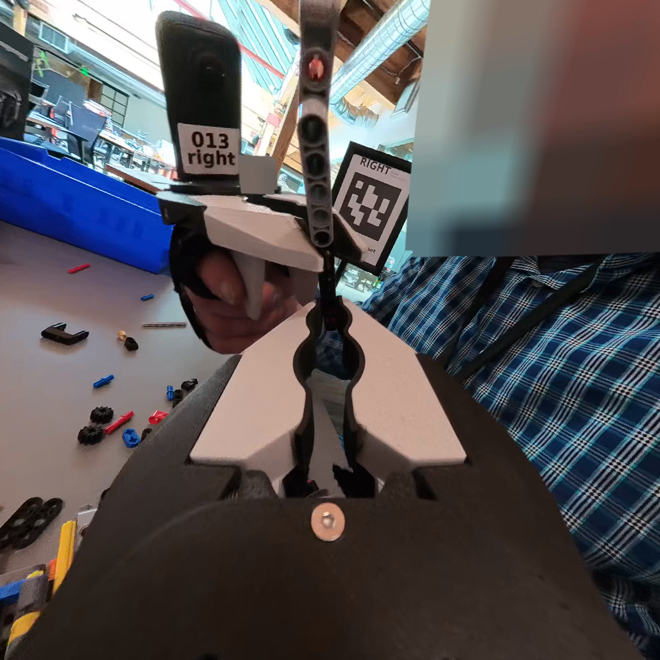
Compare the depth of the blue bin at x=71, y=207 and the red pin at x=314, y=67; which is closer to the camera? the red pin
The surface at x=84, y=125 from the surface at x=55, y=24, distance? Answer in millimetres. 3068 mm
Is the surface at x=42, y=67 or is the surface at x=15, y=244 the farther one from the camera? the surface at x=42, y=67
